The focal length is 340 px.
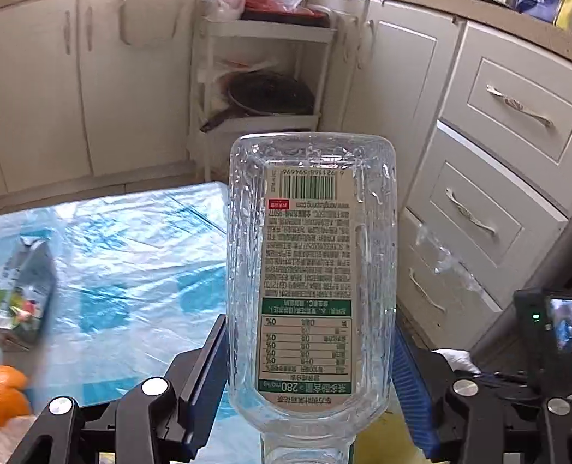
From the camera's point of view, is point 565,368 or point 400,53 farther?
point 400,53

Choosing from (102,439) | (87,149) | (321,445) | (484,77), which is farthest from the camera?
(87,149)

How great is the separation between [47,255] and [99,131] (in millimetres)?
822

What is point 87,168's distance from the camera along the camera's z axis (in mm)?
1009

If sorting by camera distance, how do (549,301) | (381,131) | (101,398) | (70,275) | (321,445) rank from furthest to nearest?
(381,131), (70,275), (101,398), (549,301), (321,445)

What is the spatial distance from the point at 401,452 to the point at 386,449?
0.093 ft

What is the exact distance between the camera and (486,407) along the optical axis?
63 mm

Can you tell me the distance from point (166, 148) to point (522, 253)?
3.553ft

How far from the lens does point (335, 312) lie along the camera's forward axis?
0.095m

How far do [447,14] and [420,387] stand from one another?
67.9cm

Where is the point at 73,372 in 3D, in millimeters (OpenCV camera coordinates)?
(-193, 124, 239)

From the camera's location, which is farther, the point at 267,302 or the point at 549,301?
the point at 549,301

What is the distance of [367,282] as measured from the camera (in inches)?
3.87

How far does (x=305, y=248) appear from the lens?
10.1 cm

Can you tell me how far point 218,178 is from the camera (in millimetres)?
1010

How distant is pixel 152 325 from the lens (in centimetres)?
29.5

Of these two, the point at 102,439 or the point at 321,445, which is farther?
the point at 321,445

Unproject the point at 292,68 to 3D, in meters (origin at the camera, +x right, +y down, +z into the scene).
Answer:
(0.017, -0.562, 1.064)

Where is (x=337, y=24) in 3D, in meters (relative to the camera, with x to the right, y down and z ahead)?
(0.137, -0.589, 0.813)

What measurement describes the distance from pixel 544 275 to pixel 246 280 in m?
0.596

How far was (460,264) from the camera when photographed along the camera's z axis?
1.972 ft

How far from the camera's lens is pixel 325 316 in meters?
0.094

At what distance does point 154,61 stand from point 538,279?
112.8 centimetres
